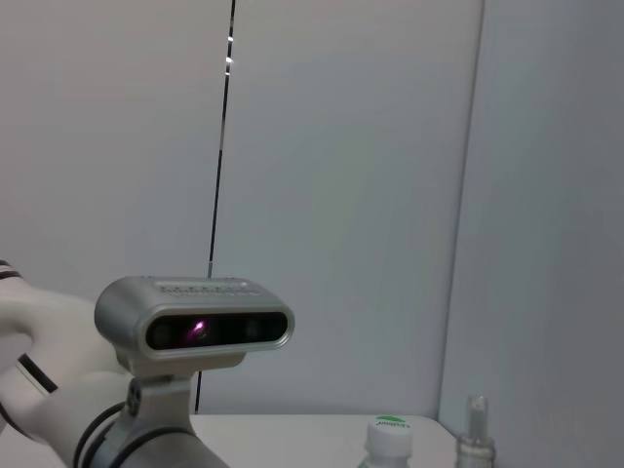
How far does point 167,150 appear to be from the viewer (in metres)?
0.810

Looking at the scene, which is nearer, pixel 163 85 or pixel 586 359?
pixel 586 359

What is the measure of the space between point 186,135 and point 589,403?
1.939 ft

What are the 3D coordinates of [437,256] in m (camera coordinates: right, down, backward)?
(0.180, 0.033, -0.893)

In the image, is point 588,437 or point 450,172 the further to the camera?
point 450,172

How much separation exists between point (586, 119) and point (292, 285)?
0.439 meters

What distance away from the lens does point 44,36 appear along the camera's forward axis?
0.766 metres

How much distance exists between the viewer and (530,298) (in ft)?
2.361

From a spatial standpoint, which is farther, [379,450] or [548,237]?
[548,237]

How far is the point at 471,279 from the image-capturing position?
0.843 meters

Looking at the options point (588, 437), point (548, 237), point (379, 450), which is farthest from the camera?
point (548, 237)

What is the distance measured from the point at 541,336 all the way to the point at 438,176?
289mm

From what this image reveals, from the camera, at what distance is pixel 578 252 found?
0.651 m

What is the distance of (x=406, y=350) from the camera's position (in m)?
0.899

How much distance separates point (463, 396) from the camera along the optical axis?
84.1 centimetres

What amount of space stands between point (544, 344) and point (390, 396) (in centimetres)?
28.6

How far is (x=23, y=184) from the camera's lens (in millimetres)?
777

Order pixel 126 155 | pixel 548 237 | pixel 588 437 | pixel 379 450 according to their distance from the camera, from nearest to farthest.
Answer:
pixel 379 450
pixel 588 437
pixel 548 237
pixel 126 155

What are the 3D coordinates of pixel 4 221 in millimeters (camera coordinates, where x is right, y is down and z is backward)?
(-409, -18, -776)

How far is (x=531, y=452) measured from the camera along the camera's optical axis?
0.702 metres

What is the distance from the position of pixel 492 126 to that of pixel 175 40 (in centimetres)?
44.9

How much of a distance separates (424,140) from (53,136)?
0.513 m

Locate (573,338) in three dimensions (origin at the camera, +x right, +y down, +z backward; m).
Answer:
(0.278, 0.113, -0.649)
